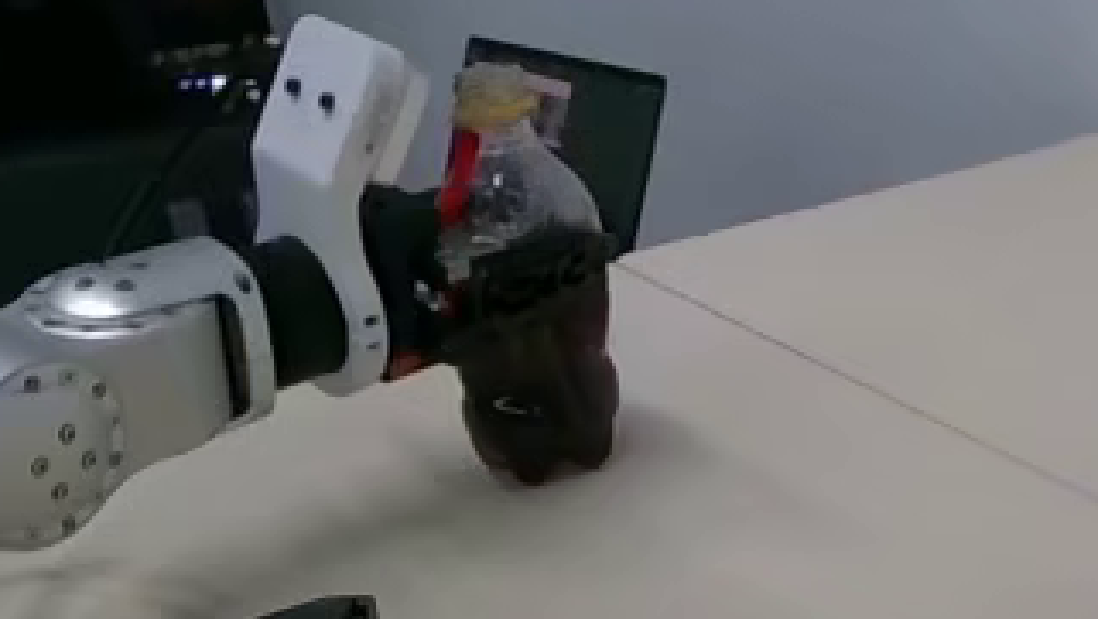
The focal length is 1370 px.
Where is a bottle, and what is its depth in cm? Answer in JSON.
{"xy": [521, 220], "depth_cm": 46.6}
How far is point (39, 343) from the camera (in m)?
0.384
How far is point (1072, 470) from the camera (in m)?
0.498
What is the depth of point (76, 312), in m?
0.395
